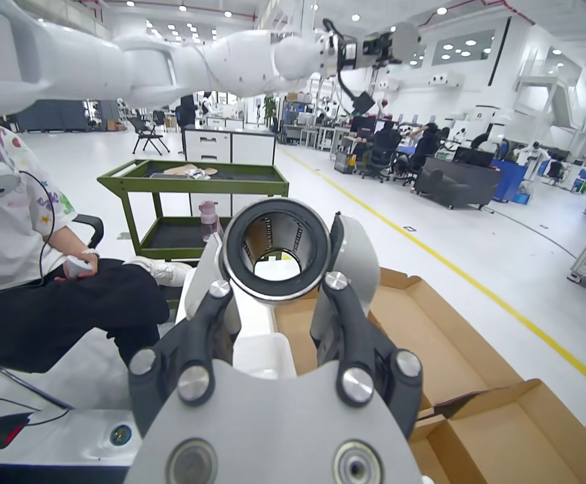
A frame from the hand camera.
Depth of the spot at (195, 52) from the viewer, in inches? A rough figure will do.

15 in

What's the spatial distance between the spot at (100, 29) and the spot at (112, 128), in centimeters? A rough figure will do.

237 cm

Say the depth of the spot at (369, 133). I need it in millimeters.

4179 mm

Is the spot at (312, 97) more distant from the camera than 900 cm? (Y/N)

N

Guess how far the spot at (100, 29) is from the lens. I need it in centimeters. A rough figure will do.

470 cm

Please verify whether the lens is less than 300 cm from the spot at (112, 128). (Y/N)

N

